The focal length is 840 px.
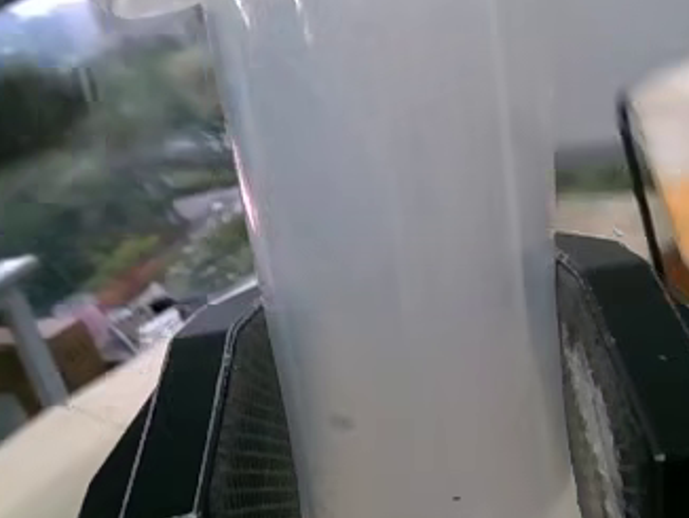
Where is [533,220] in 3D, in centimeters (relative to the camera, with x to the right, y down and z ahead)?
(1.9, -0.4, 8.5)

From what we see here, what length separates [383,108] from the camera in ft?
0.27

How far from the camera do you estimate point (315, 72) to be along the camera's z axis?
0.08 m

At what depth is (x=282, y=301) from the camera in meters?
0.09

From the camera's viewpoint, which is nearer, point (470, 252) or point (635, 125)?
point (470, 252)

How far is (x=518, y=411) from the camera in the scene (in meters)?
0.09

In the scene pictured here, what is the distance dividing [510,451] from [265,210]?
1.45 inches

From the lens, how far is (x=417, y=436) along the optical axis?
0.291 ft

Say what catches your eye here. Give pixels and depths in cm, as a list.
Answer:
- syringe (396, 252): 8.4 cm

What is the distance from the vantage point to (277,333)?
3.48 inches

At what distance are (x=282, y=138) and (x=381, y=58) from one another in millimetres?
12

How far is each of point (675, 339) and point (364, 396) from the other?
0.105 ft

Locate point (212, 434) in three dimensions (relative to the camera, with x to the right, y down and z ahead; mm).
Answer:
(-11, 15, 70)

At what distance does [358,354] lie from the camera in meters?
0.09

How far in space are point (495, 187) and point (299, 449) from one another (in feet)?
0.12

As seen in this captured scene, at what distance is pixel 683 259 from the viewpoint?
50.8 cm

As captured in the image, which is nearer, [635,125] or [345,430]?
[345,430]
